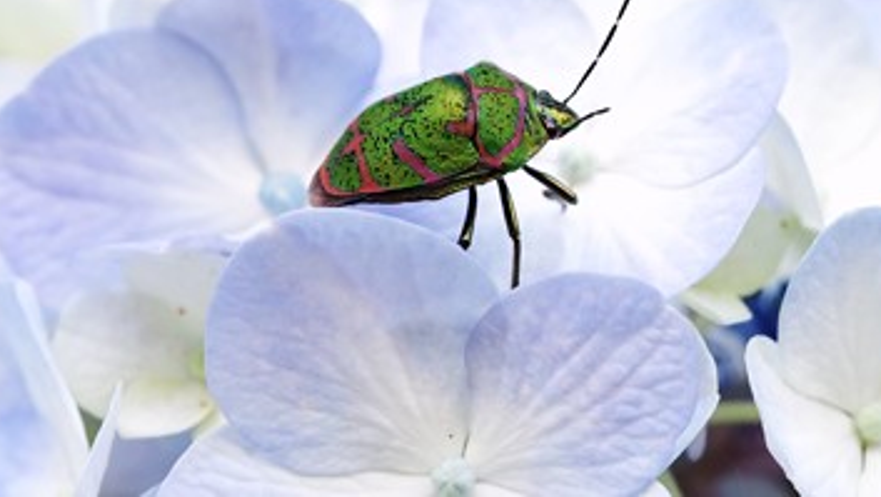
1. Jaw opening for the curled petal at 345,343? Answer in centimeters.
1.6
2. What's the camera's distance to the hydrangea flower at 175,123? Answer in centimeters.
21.3
3. Find the distance between the curled petal at 345,343 and the camera. Answer in centimeters.
19.1
